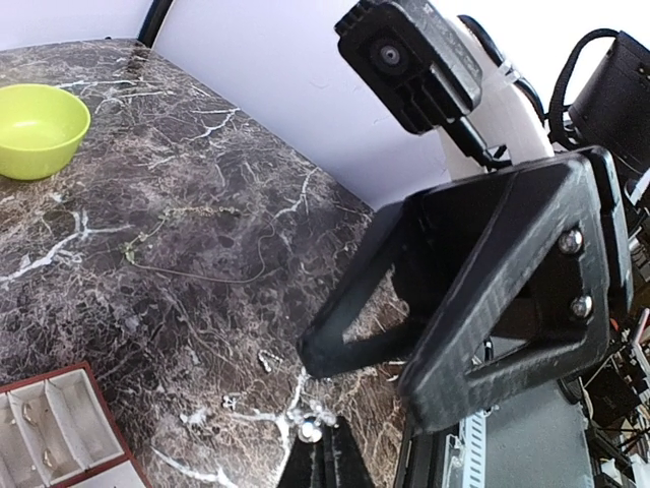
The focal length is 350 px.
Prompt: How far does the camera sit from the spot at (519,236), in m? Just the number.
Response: 0.075

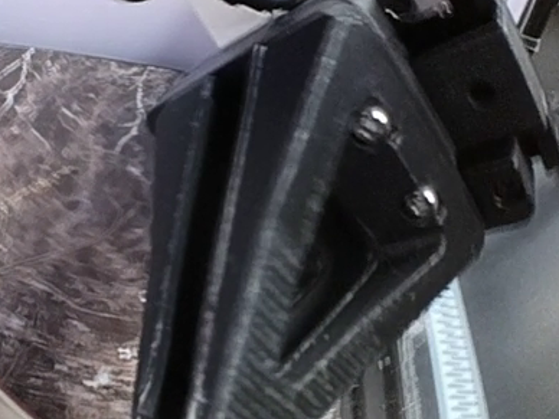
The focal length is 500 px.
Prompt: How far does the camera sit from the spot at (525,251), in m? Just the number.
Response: 0.534

